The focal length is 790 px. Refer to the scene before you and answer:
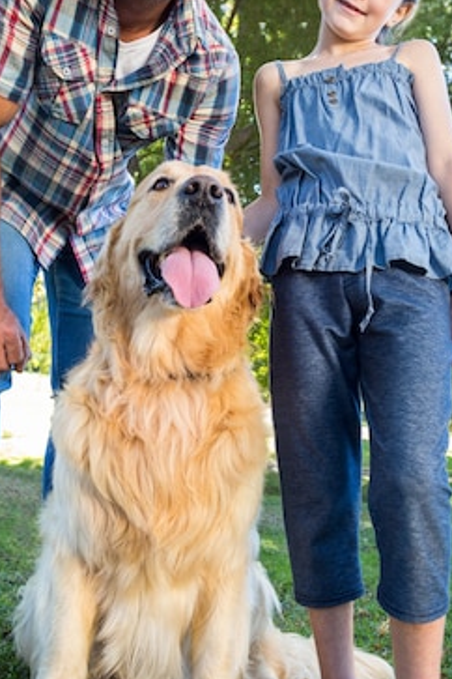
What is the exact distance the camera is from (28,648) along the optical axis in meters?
2.41

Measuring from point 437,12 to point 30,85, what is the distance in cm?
603

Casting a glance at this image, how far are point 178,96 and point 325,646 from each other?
2.01 metres

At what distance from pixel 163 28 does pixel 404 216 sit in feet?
4.27

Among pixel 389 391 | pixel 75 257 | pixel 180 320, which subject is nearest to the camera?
pixel 389 391

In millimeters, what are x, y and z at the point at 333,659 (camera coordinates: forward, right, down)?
(2273, 309, 917)

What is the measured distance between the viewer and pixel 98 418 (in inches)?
92.0

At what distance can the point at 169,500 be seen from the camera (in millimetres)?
2254

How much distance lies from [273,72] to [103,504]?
1.46m

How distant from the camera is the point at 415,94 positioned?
7.73 feet

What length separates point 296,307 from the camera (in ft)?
7.39

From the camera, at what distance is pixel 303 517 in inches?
89.0

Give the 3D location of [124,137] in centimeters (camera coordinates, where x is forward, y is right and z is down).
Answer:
(304, -39, -78)

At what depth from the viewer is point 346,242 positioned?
2.17 metres

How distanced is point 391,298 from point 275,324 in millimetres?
382

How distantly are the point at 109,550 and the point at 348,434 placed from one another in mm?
760

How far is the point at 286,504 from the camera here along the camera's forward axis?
2305 mm

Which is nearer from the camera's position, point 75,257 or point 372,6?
point 372,6

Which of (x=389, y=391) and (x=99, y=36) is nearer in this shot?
(x=389, y=391)

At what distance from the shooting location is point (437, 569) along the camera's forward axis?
1.98m

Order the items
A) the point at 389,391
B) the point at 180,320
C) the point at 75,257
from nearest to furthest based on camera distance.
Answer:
the point at 389,391 → the point at 180,320 → the point at 75,257

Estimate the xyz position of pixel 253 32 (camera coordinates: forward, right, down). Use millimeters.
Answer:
(7501, 261, -2947)
